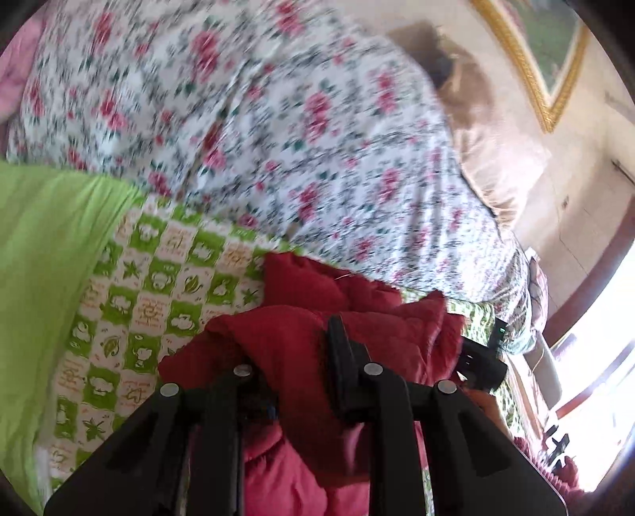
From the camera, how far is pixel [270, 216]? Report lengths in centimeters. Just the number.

33.6

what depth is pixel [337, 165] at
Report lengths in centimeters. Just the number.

29.0

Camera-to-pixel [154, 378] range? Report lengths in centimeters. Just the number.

19.9

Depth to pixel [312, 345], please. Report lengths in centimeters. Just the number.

9.6

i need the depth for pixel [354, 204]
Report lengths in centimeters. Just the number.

34.2

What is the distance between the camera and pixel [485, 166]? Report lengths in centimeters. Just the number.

38.2

